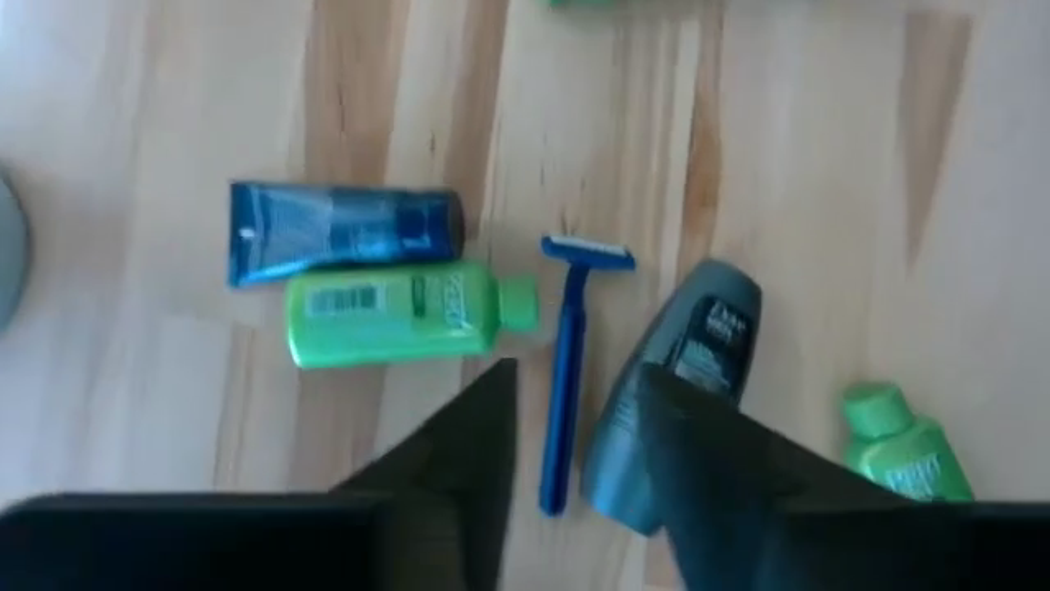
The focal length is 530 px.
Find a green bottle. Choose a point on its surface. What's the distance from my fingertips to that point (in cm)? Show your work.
Where the fingertips would meet: pixel (577, 393), depth ≈ 11.0 cm
Green bottle: pixel (424, 311), depth ≈ 21.2 cm
Ahead = object depth − fingertip depth = 21.2 − 11.0 = 10.2 cm
Right of the fingertips ≈ -5.2 cm
Down from the fingertips ≈ -1.5 cm
Total distance = √(ahead² + right² + down²) = √(10.2² + (-5.2)² + (-1.5)²) = 11.5 cm
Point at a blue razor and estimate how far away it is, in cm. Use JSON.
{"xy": [588, 255], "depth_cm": 22.8}
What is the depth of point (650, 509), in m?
0.204
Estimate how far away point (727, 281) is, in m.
0.219
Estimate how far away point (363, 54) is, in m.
0.240
